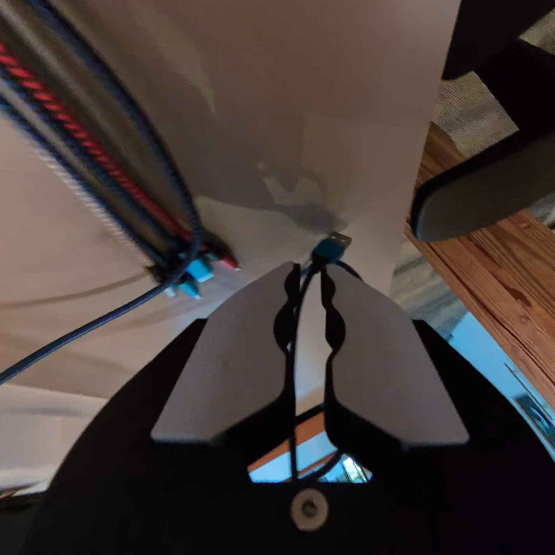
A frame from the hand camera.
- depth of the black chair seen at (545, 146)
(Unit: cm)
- 22.1 cm.
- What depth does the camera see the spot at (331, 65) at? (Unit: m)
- 0.106 m.
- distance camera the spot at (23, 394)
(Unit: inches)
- 6.7 in.
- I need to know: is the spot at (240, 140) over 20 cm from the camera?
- No.
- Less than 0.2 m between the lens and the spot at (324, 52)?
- Yes.
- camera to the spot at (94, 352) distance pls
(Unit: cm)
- 17.8 cm.
